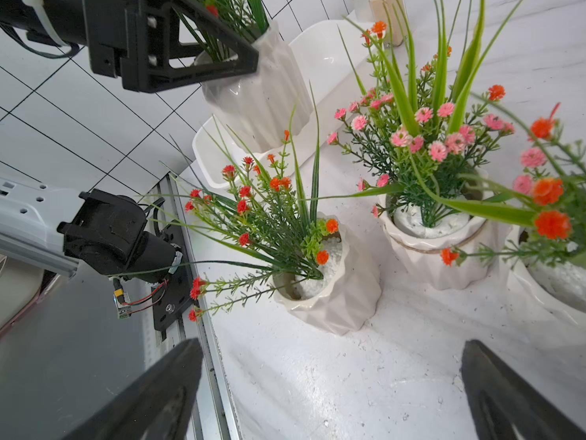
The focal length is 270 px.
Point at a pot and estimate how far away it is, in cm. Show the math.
Pixel: (342, 307)
Edges: (306, 322), (369, 255)
Span in pixels = sqrt((369 - 306)**2 + (322 - 255)**2) = 92 px
True span ~ 7.7 cm
Depth = focal length * true span / span in pixels = 270 * 7.7 / 92 = 22.6 cm
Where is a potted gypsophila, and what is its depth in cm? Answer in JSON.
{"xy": [252, 101], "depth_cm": 22.6}
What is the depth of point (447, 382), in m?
0.21
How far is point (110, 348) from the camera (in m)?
0.41
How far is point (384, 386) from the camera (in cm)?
22.3
